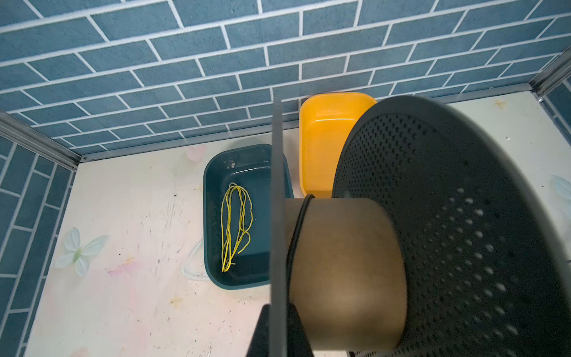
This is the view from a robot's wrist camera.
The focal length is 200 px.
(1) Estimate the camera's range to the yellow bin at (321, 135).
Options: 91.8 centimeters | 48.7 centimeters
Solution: 48.7 centimeters
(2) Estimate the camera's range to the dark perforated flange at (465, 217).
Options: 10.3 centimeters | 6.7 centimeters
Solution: 6.7 centimeters
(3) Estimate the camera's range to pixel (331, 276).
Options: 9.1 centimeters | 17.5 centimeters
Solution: 9.1 centimeters
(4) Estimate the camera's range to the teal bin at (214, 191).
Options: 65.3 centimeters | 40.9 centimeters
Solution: 40.9 centimeters
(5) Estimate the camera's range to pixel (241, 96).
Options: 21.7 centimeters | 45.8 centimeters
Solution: 45.8 centimeters
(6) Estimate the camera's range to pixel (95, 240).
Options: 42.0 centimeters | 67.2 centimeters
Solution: 42.0 centimeters
